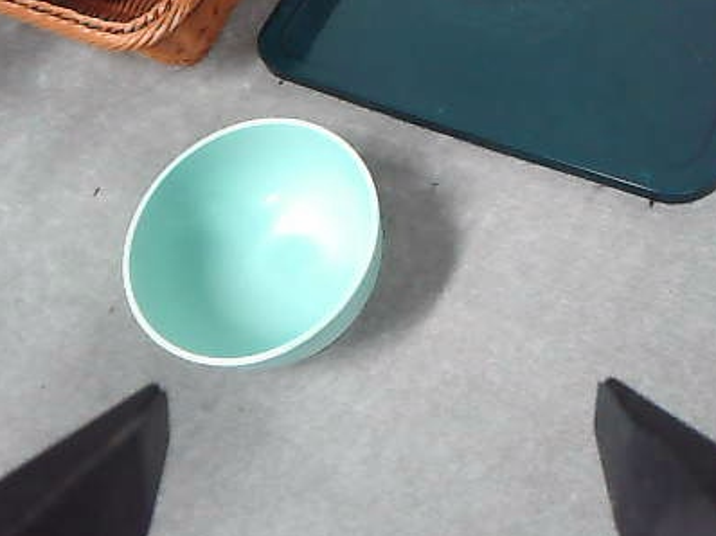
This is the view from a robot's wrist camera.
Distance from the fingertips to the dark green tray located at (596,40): 33.5 cm.
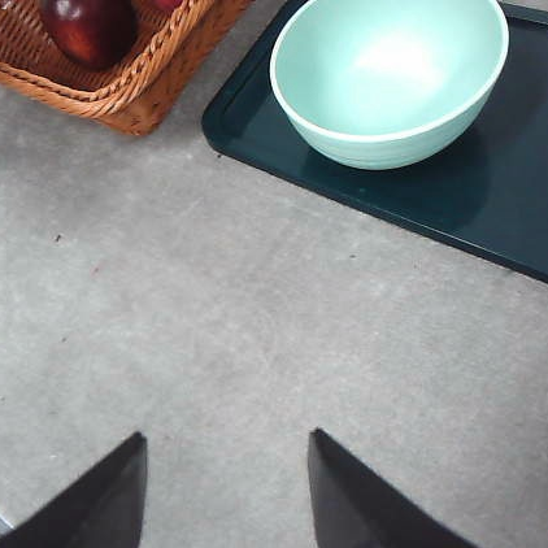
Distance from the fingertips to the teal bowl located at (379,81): 31.2 cm.
